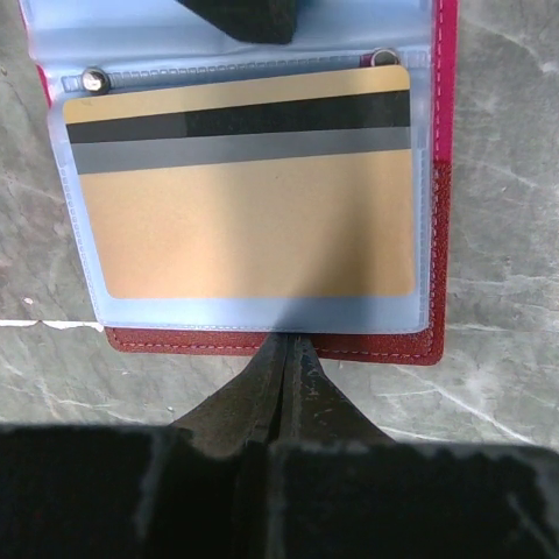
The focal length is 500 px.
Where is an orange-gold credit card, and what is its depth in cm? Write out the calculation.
Position in the image: (246, 175)
Edge pixels: (83, 195), (412, 179)
Size in the image = sqrt((412 - 83)^2 + (195 - 179)^2) = 329 px
Actual size: about 8.4 cm
Distance = focal length * actual size / size in the image = 500 * 8.4 / 329 = 12.8 cm
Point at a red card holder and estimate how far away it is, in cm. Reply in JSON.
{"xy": [376, 348], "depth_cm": 14.5}
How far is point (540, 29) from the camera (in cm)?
10.8
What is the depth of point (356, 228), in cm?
12.2
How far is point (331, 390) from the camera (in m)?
0.097
